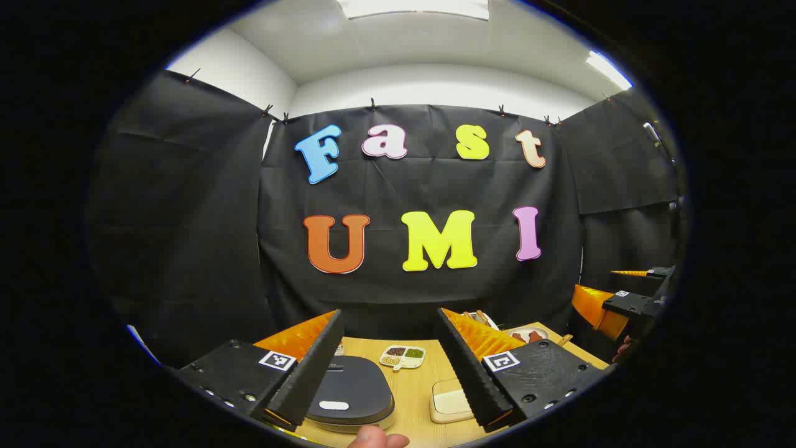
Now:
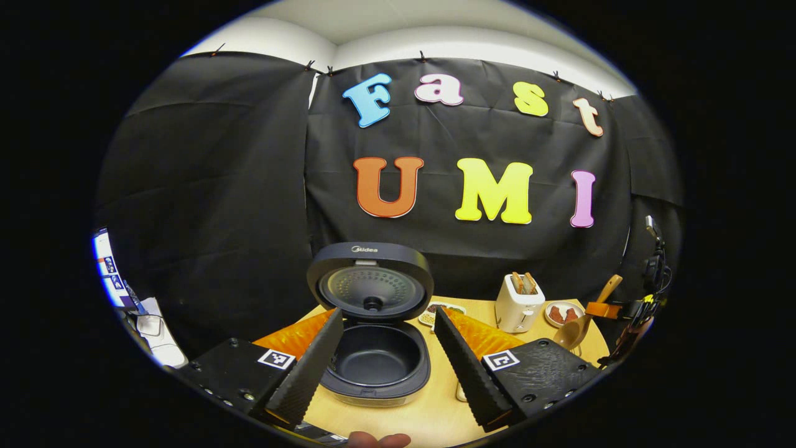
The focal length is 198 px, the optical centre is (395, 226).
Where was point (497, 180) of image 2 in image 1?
[440, 230]
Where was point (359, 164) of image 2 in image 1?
[308, 222]
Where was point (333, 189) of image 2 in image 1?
[285, 246]
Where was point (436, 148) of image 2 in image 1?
[381, 204]
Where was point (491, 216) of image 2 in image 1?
[437, 265]
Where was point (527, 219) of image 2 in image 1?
[473, 262]
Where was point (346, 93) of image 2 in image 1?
[298, 146]
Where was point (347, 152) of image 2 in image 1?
[297, 209]
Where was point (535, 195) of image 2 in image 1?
[478, 239]
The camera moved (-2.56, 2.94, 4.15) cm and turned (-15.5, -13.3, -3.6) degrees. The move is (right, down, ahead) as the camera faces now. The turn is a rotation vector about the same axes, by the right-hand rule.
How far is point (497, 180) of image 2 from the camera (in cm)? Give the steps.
In image 1: (440, 230)
Lens distortion: too large to triangulate
Estimated depth ≈ 71.4 cm
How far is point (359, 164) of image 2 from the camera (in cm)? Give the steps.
In image 1: (308, 222)
Lens distortion: too large to triangulate
Estimated depth ≈ 85.1 cm
